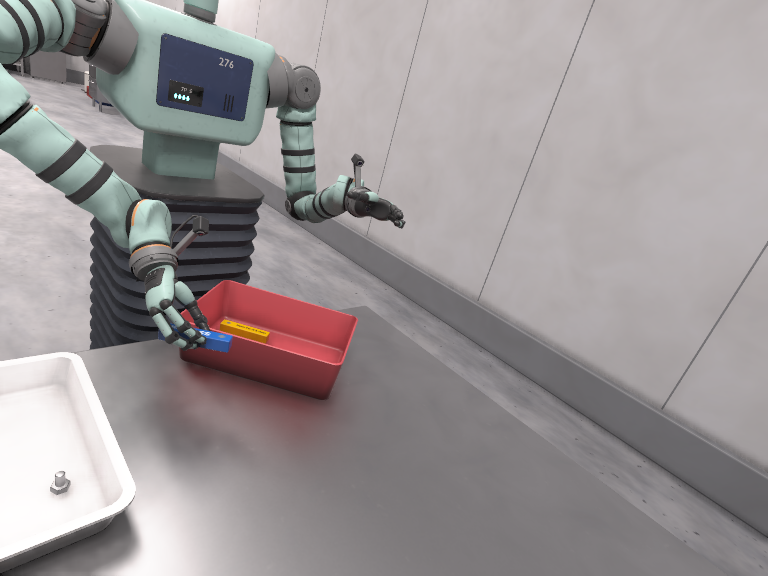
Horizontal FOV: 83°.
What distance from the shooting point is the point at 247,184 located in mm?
1100

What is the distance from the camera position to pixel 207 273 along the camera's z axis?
1005 millimetres

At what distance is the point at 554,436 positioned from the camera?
2112 mm

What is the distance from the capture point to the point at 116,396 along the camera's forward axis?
665 mm

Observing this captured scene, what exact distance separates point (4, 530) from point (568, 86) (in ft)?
8.742

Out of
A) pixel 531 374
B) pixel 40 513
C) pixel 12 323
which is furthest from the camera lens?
pixel 531 374

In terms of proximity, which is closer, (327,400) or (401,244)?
(327,400)

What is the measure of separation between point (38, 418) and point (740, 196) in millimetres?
2427

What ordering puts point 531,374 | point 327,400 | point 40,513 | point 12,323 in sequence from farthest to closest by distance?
point 531,374 > point 12,323 > point 327,400 > point 40,513

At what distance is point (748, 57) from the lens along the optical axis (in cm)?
178.3

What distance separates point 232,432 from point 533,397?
2070 mm

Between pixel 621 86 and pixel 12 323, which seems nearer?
pixel 12 323

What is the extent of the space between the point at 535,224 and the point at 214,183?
1956 millimetres

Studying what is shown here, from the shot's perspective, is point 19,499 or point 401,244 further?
point 401,244

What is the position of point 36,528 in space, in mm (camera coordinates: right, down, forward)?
(-374, 259, 463)

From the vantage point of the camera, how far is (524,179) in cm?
251.8

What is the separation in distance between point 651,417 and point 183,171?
7.511 feet

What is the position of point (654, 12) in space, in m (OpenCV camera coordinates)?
(1.257, -1.280, 1.998)

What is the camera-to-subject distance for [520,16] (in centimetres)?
244.8

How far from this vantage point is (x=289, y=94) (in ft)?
3.386

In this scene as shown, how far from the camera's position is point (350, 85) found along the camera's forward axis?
3495 millimetres

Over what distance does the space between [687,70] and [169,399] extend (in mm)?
2406

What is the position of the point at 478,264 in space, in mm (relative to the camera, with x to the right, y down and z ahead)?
(614, -153, 2793)
